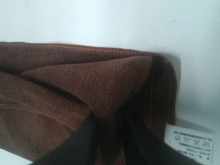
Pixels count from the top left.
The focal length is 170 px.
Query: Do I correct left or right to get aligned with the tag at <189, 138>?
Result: right
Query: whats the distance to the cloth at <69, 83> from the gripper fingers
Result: 4.3 centimeters
